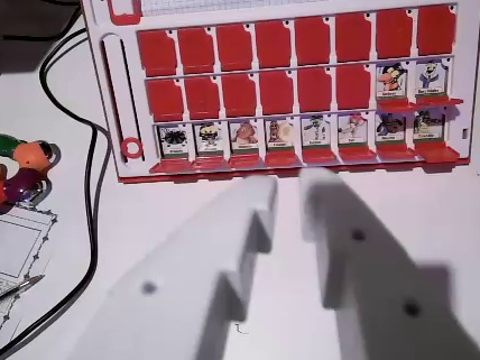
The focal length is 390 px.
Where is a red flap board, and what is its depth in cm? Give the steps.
Pixel: (157, 49)
Opposite edges: (155, 31), (160, 75)
Size in pixels = √((160 − 155)² + (75 − 31)²) = 44 px
True size ≈ 3.5 cm
Distance from the camera = focal length × true size ÷ size in pixels = 390 × 3.5 ÷ 44 = 31.0 cm
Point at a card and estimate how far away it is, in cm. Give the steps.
Pixel: (389, 125)
Opposite edges: (390, 113), (390, 142)
Size in pixels = 142 − 113 = 29 px
True size ≈ 2.5 cm
Distance from the camera = focal length × true size ÷ size in pixels = 390 × 2.5 ÷ 29 = 33.6 cm
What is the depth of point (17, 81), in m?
0.422
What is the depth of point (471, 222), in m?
0.313
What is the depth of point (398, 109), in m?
0.316
